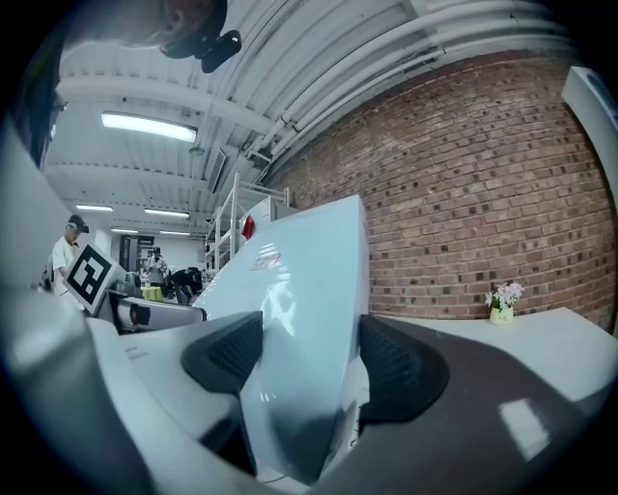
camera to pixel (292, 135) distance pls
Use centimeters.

The camera is 135 cm from pixel (292, 135).

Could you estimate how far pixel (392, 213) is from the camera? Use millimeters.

863 mm or so.

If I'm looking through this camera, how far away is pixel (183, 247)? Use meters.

About 3.97 m.

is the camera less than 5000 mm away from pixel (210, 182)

yes

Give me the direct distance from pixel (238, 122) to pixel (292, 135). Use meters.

I get 0.66 m.

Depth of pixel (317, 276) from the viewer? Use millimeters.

About 112 mm.

